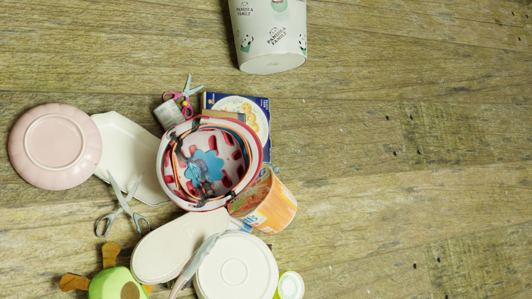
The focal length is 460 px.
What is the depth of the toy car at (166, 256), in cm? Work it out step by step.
Edge pixels: (134, 249), (196, 249)
Real span across the view ~ 14.3 cm
Span in pixels = 196 - 134 = 62 px
Depth = focal length * real span / span in pixels = 460 * 14.3 / 62 = 106.1 cm
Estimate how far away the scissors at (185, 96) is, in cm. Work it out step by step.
Edge pixels: (203, 86), (181, 112)
Real span across the view ~ 8.9 cm
Span in pixels = sqrt((203 - 181)**2 + (112 - 86)**2) = 34 px
Depth = focal length * real span / span in pixels = 460 * 8.9 / 34 = 120.4 cm
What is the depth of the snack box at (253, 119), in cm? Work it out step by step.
Edge pixels: (200, 112), (269, 112)
Real span across the view ~ 17.9 cm
Span in pixels = 269 - 200 = 69 px
Depth = focal length * real span / span in pixels = 460 * 17.9 / 69 = 119.3 cm
